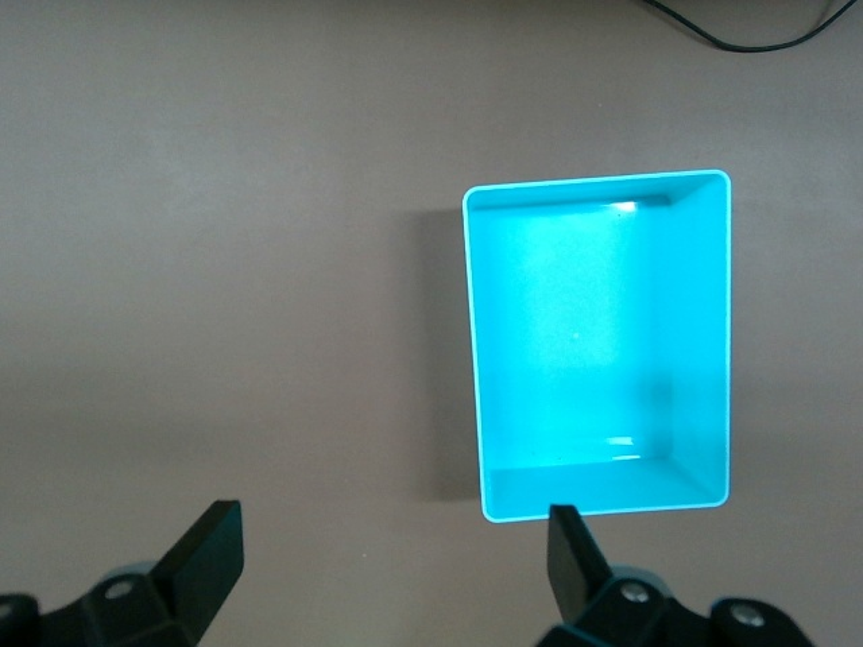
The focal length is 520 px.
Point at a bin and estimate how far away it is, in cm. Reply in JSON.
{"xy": [596, 181], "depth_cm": 46.9}
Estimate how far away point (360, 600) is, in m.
0.629
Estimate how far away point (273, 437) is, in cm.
60.2
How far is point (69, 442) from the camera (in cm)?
60.3
